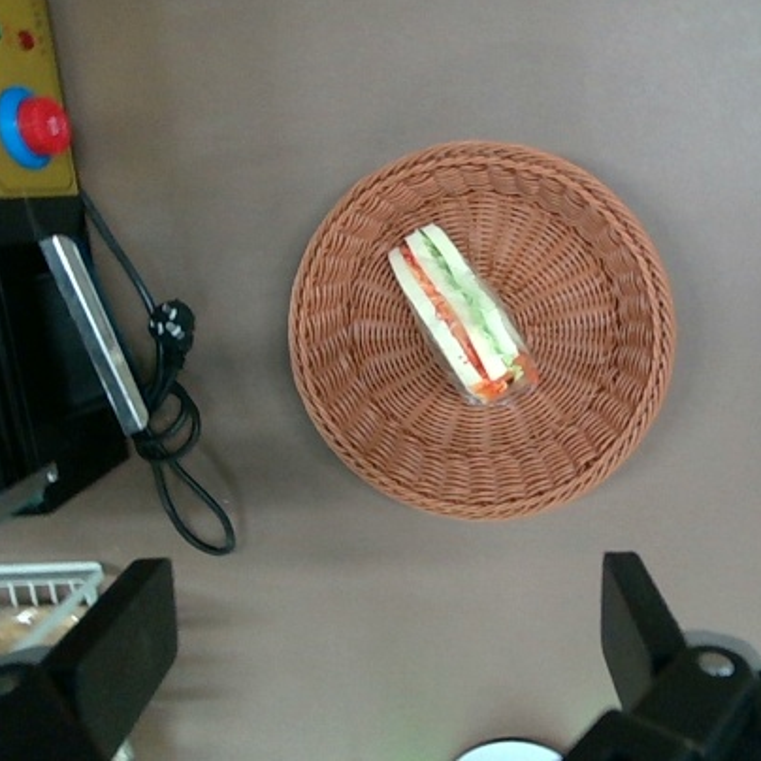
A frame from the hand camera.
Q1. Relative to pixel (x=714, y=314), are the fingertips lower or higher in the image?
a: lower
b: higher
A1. a

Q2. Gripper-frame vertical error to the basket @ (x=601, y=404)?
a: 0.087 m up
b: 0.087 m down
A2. b

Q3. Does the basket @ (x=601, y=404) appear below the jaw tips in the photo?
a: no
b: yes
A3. a

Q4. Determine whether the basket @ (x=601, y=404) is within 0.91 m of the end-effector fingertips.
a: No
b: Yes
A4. b

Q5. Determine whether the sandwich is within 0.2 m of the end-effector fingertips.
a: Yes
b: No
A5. b

